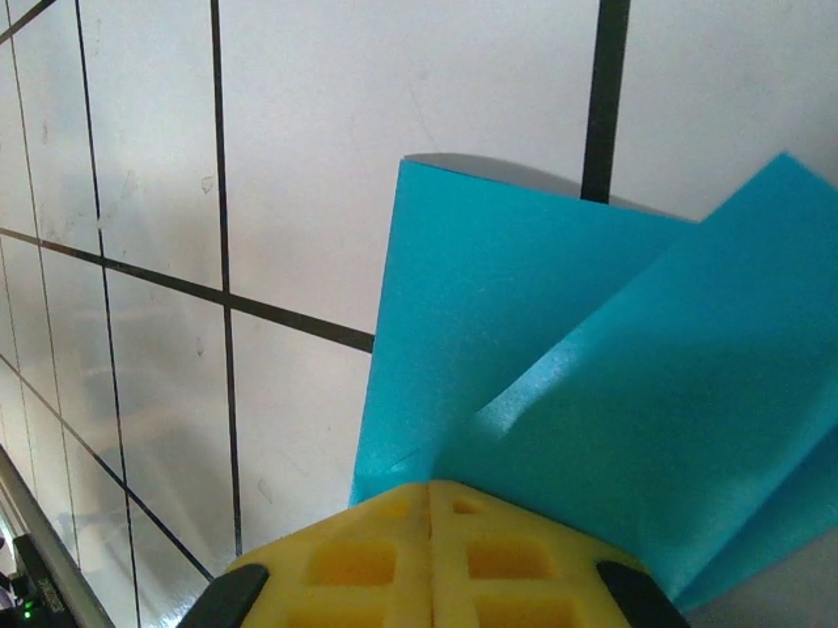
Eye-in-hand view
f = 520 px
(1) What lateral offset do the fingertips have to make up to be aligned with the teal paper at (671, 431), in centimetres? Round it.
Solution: right by 3cm
